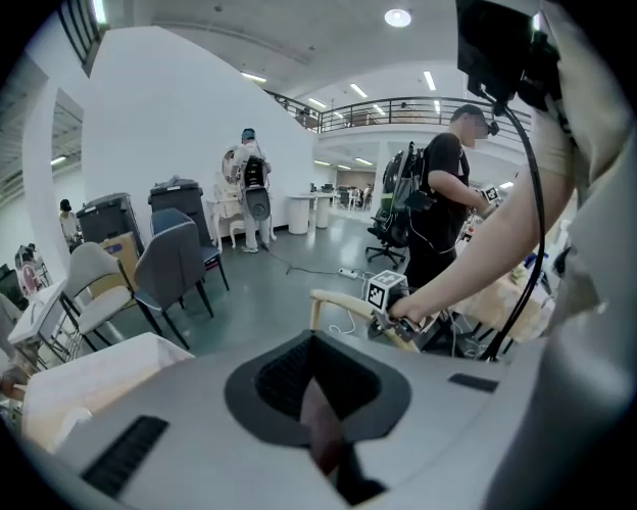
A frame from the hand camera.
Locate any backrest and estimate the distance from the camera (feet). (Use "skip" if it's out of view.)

[168, 264], 1.8ft

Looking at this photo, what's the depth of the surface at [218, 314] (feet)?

3.6

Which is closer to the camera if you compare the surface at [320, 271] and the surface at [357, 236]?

surface at [320, 271]

